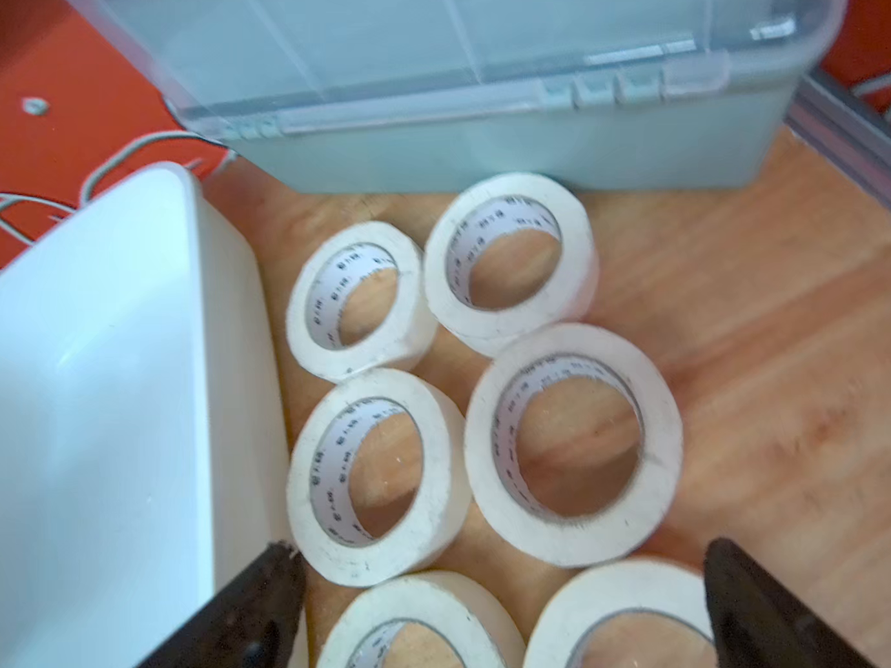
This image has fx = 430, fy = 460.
Could you estimate how far the art tape roll @ (505, 204) is from the camera? In inches, please. Tell me briefly. 12.1 inches.
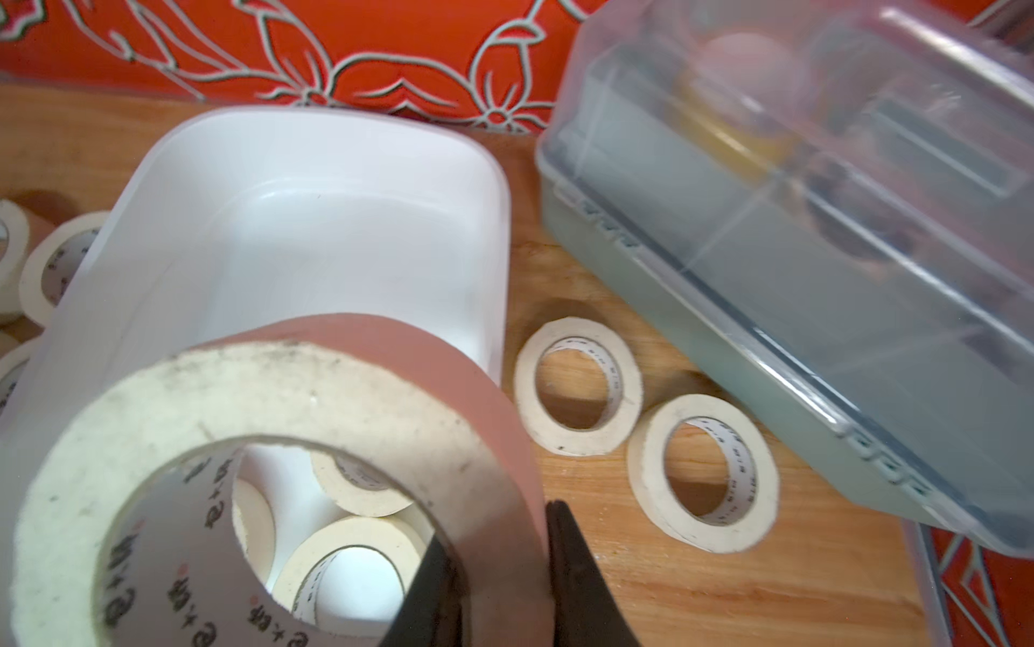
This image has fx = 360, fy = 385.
Could you estimate how far the art tape roll @ (572, 333) is from the camera? In inches, please. Tell me briefly. 13.5 inches.
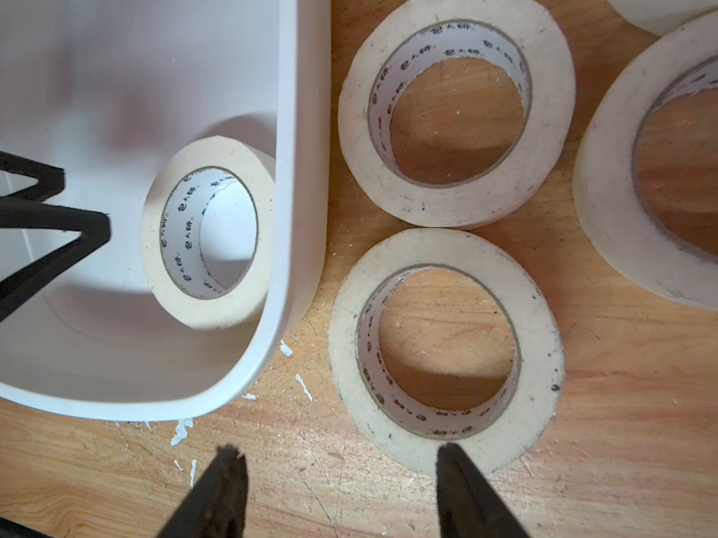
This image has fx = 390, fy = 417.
Could you estimate how far the art tape roll @ (496, 430) is from the camera? In inches, please. Tell me briefly. 7.2 inches.
